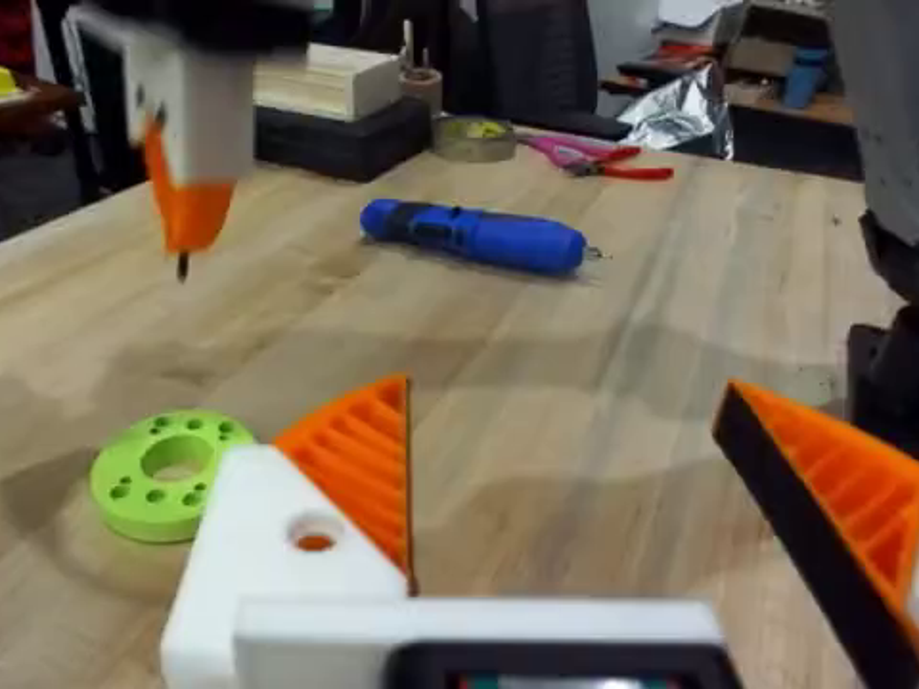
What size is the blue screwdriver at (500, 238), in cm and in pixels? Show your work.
Physical span ≈ 22.6 cm
Edges: (362, 216), (600, 255)
Apparent span = √((600 - 362)² + (255 - 216)²) = 241 px
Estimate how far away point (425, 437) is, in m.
0.431
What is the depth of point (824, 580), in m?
0.156
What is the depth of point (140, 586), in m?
0.335
